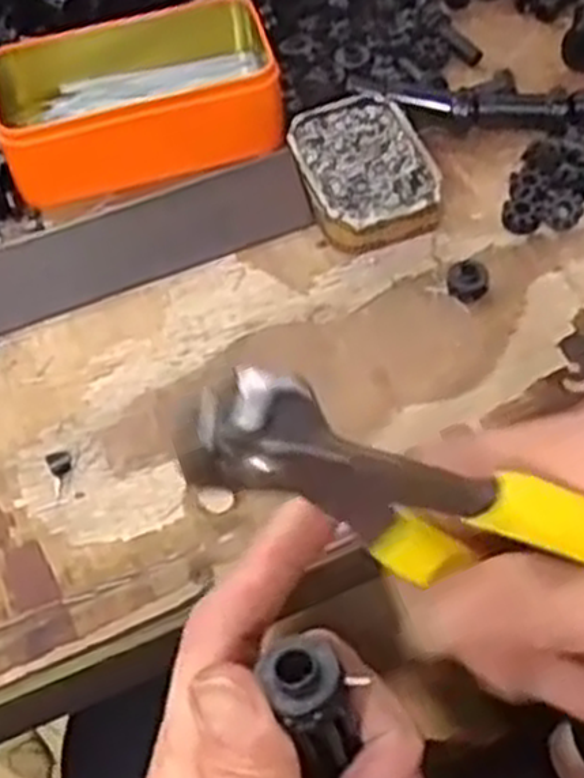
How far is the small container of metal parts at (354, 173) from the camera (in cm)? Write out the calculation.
Edges: (341, 99), (396, 241)
Physical size: about 7.6 cm
Size in the image = sqrt((396 - 341)^2 + (241 - 99)^2) = 152 px
Focal length: about 1060 px
Distance = focal length * physical size / size in the image = 1060 * 7.6 / 152 = 53.0 cm
